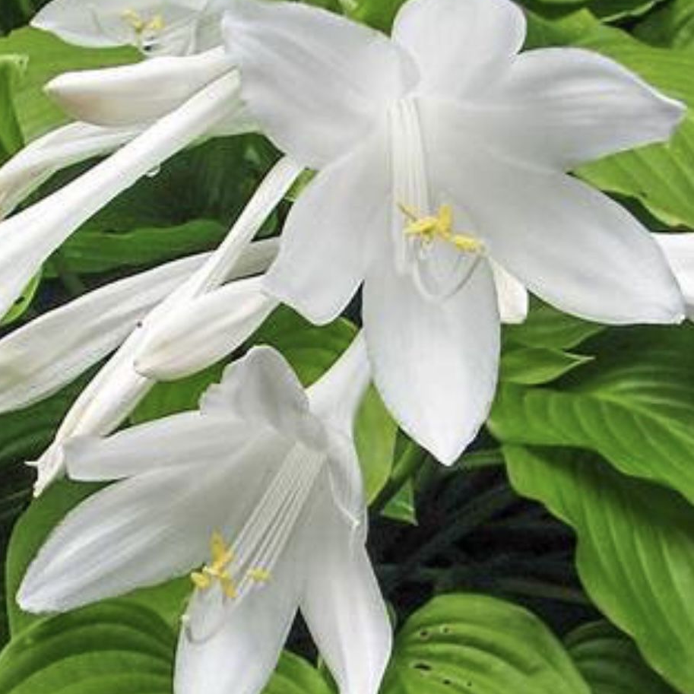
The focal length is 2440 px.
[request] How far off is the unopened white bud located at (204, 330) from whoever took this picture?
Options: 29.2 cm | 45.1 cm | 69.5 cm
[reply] 45.1 cm
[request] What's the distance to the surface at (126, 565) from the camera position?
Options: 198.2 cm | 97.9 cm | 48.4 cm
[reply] 48.4 cm
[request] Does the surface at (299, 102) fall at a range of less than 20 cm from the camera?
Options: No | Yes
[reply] No
